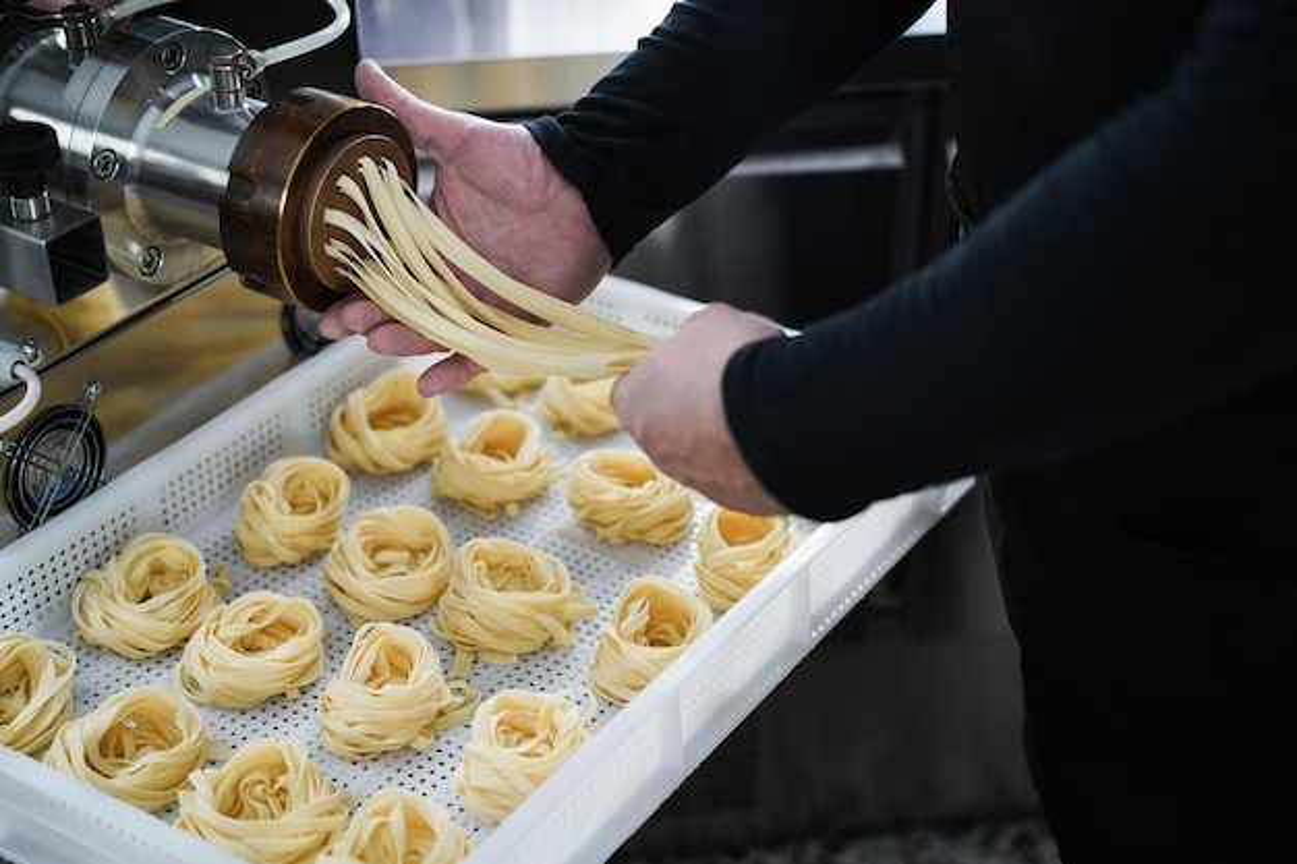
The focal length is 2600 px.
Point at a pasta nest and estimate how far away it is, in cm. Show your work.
Location: (135, 746)
Opposite edges: (46, 755), (218, 742)
Size in the image = sqrt((218 - 46)^2 + (755 - 742)^2) = 172 px
Physical size: about 8.0 cm
Depth = focal length * physical size / size in the image = 2600 * 8.0 / 172 = 120.9 cm
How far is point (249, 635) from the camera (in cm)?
127.1
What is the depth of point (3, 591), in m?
1.264
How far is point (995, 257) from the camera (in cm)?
95.8
